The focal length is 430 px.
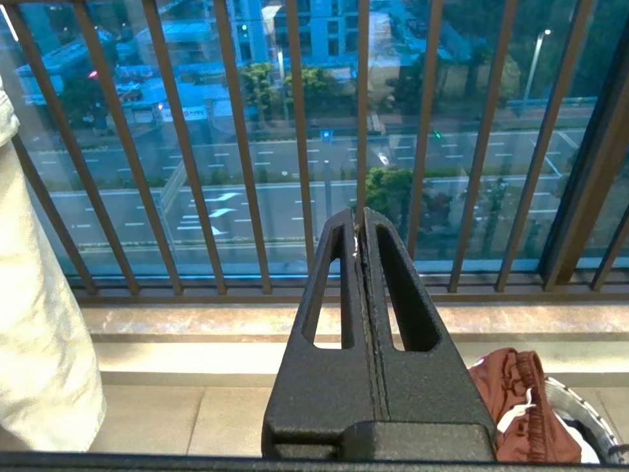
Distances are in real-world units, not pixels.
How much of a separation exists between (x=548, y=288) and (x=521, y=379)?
0.428 meters

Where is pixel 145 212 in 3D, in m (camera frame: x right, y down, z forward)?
(-0.417, -0.060, 1.045)

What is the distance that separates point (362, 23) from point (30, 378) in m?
0.806

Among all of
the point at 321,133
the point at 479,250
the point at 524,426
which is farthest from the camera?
the point at 479,250

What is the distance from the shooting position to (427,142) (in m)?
0.912

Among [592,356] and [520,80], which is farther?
[592,356]

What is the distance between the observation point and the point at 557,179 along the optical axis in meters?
0.990

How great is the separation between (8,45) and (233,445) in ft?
3.557

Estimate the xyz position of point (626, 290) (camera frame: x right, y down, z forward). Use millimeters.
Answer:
(832, 144, 1124)

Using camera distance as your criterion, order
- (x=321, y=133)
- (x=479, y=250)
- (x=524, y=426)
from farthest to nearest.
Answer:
(x=479, y=250) > (x=321, y=133) > (x=524, y=426)

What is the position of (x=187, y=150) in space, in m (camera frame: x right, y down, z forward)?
(-0.283, -0.189, 0.938)

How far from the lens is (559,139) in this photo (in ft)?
3.014

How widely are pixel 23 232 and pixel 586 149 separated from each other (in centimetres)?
107.2

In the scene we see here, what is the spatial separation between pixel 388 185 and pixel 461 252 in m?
0.272

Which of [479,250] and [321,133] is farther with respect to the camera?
[479,250]

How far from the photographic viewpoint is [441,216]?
1.052m

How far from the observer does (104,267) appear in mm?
1219

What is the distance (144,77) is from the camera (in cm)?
83.9

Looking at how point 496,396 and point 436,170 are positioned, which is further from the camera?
point 436,170

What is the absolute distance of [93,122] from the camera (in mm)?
911

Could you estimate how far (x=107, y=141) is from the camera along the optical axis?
0.939m

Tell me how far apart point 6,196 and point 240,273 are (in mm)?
698

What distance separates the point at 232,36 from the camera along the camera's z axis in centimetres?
78.3
